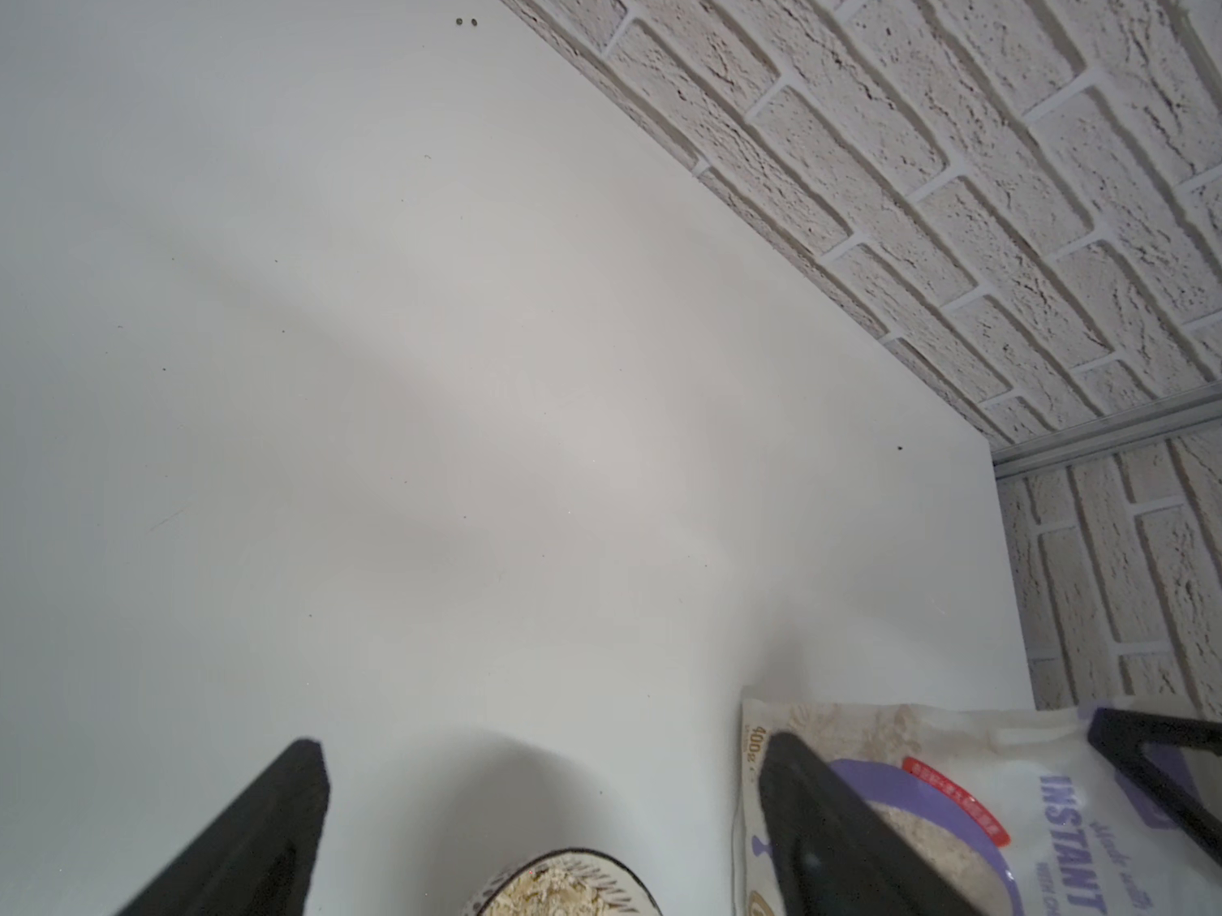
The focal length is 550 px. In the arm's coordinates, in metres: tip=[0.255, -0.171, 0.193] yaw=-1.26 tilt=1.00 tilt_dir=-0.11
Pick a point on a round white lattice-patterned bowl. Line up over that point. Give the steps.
Round white lattice-patterned bowl: at (596, 870)
Going straight down, the gripper lands at: (328, 717)
Offset right in the picture ≈ 0.103 m
Offset up in the picture ≈ -0.055 m
Picture right, in the arm's axes = (cos(yaw), sin(yaw)) = (cos(-1.26), sin(-1.26)) = (0.306, -0.952)
Picture up, in the arm's axes = (-sin(yaw), cos(yaw)) = (0.952, 0.306)
Move = offset right * picture right + offset up * picture up = 0.103 * (0.306, -0.952) + (-0.055) * (0.952, 0.306) = (-0.021, -0.115) m
Target = tip + move = (0.255, -0.171) + (-0.021, -0.115) = (0.234, -0.286) m
Distance to move = sqrt((-0.021)^2 + (-0.115)^2) = 0.117 m
Already lined up (within 0.02 m)? 0.117 >= 0.02, so no
